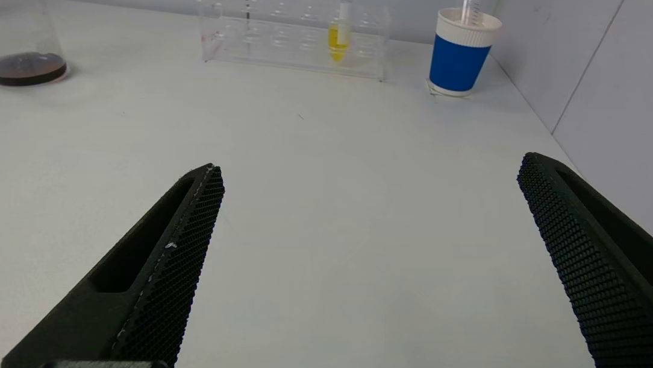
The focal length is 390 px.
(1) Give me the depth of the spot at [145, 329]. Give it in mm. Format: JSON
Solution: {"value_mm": 77}
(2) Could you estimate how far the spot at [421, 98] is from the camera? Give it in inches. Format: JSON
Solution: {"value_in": 19}
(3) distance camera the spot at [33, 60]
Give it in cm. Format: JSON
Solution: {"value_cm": 41}
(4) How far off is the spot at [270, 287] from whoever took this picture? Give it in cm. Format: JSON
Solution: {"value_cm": 25}
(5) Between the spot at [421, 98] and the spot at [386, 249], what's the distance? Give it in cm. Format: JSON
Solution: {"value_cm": 27}
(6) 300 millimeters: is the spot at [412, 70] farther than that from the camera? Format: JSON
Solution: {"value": true}
